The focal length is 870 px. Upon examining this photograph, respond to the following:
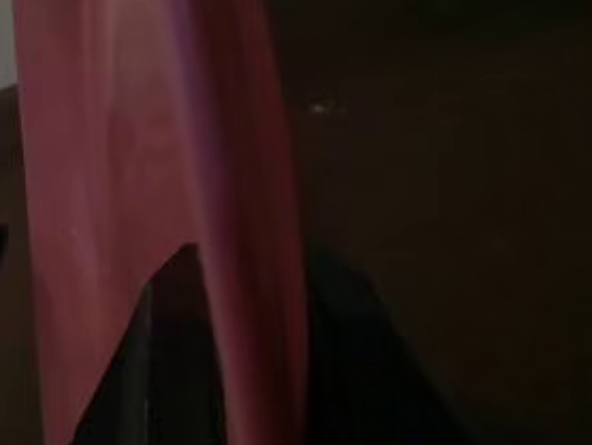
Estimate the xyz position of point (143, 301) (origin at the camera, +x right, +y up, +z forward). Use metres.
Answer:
(-0.015, -0.008, 0.085)

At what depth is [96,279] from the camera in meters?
0.181

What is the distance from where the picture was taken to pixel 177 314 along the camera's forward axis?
8.2 centimetres

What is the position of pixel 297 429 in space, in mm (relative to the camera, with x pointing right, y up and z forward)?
(0, -17, 74)

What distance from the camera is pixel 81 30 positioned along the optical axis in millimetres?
162

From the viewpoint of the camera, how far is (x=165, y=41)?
0.066 m

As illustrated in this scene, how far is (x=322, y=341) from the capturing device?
0.264 feet

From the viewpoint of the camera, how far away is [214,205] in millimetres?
67

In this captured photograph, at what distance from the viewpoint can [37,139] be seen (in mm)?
194

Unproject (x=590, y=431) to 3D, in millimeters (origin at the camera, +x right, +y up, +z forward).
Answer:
(79, -57, 262)

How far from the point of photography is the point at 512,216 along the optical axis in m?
0.345

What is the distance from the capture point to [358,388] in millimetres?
76

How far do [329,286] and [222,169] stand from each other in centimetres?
2.4

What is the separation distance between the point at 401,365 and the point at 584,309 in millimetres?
231
